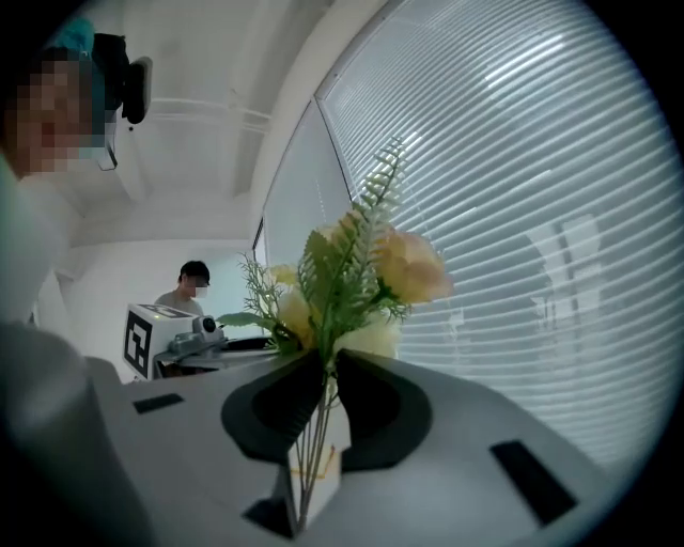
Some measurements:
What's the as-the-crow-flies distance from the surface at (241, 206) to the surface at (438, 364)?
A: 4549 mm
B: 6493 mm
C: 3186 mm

C

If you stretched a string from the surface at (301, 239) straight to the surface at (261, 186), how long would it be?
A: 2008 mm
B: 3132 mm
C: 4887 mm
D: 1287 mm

D

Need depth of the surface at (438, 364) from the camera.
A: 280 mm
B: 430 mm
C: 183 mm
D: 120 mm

A

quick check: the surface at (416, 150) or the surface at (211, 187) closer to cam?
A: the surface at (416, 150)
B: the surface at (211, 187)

A

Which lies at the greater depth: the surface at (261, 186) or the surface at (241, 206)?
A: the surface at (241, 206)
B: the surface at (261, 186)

A

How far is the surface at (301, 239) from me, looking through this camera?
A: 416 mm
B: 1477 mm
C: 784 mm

C

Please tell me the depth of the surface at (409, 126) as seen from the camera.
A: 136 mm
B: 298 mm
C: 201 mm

B

